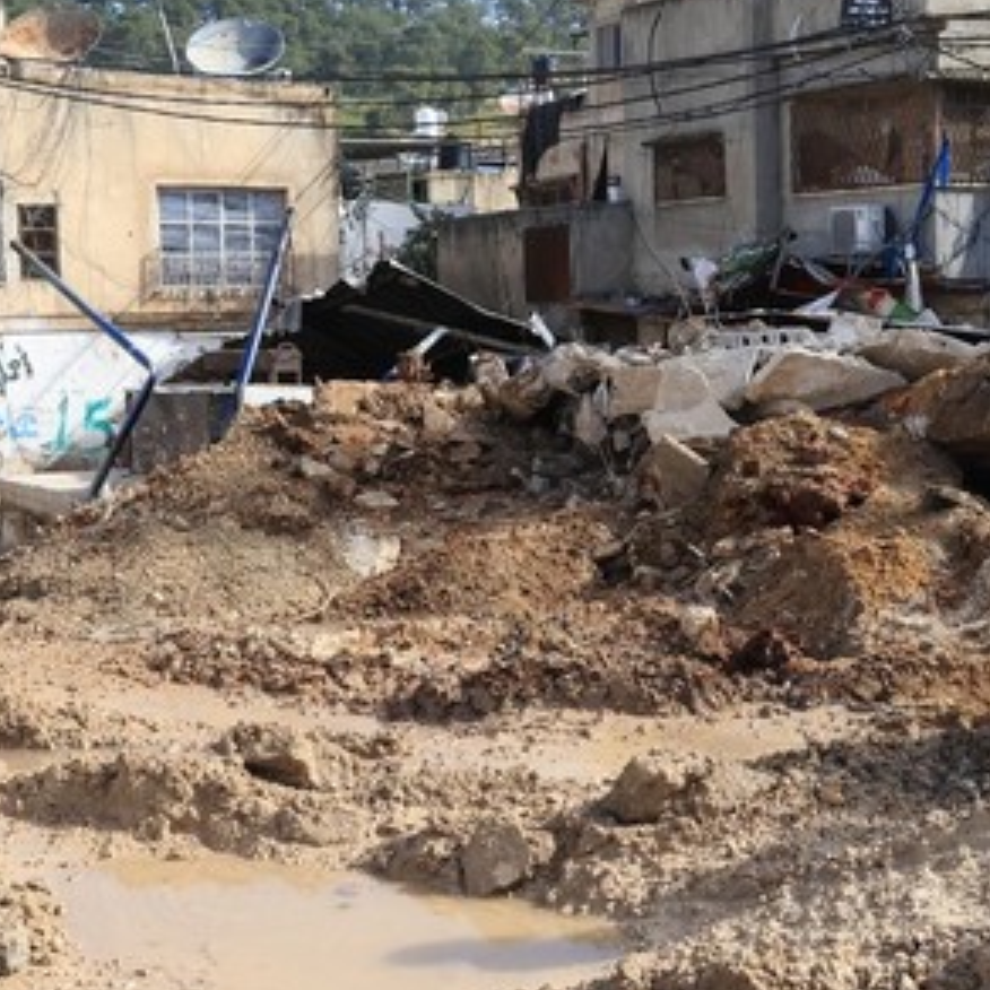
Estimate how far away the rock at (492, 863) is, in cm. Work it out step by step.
Edges: (497, 819), (497, 896)
Real size ≈ 24.6 cm
Apparent size = 896 − 819 = 77 px
Focal length ≈ 1860 px
Distance from the camera = focal length × real size ÷ apparent size = 1860 × 24.6 ÷ 77 = 594.2 cm
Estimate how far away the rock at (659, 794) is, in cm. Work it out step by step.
Edges: (604, 793), (703, 792)
Real size ≈ 33.7 cm
Apparent size = √((703 − 604)² + (793 − 792)²) = 99 px
Distance from the camera = focal length × real size ÷ apparent size = 1860 × 33.7 ÷ 99 = 633.2 cm
